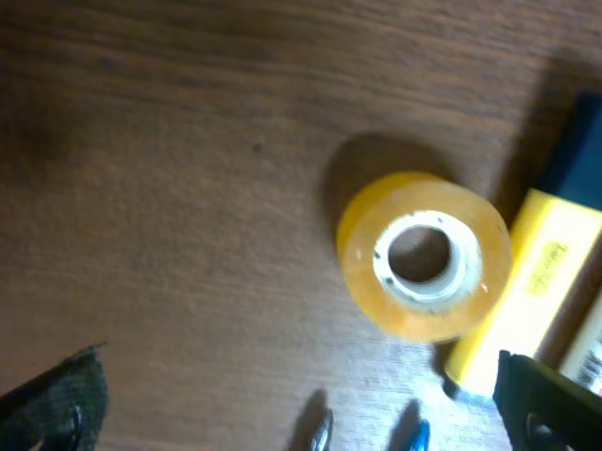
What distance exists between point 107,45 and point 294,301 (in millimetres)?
107

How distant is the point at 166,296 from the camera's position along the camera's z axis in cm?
15.1

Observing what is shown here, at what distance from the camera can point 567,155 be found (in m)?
0.13

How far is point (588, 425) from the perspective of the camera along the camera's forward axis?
0.07 metres

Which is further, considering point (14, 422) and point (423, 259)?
point (423, 259)

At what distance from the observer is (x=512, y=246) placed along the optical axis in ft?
0.45

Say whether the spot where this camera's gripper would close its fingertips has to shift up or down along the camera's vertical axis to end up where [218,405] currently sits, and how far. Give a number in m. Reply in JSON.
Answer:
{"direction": "down", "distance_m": 0.038}

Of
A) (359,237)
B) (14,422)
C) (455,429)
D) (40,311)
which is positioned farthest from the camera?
(455,429)

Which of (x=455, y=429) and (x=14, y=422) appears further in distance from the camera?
(x=455, y=429)

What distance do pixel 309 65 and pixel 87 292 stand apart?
11.3 cm

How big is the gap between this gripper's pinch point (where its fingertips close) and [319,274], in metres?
0.06

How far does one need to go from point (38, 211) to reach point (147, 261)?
0.133 feet

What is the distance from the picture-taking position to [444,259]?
0.15m

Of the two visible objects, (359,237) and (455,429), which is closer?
(359,237)

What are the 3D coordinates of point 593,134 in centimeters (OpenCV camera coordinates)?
(9.1, -2.8, 12.4)

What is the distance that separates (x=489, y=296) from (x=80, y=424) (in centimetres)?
12.2

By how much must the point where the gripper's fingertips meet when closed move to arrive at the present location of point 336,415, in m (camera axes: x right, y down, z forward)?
(0.014, 0.044, 0.072)

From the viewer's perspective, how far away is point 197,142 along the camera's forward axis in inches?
5.39

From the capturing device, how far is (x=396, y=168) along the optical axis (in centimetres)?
14.2

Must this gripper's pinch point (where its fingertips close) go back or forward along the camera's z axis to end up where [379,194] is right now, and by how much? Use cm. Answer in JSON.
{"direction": "forward", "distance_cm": 3.4}

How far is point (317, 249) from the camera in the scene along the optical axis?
148 mm

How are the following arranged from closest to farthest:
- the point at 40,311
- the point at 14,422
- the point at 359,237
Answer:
the point at 14,422 < the point at 359,237 < the point at 40,311

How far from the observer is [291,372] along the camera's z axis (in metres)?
0.16

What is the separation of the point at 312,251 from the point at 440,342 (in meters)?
0.06

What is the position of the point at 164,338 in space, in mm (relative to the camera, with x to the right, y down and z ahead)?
(-52, 43, 155)

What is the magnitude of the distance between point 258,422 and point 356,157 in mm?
114

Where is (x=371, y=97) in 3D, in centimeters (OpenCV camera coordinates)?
(2.4, -4.3, 13.5)
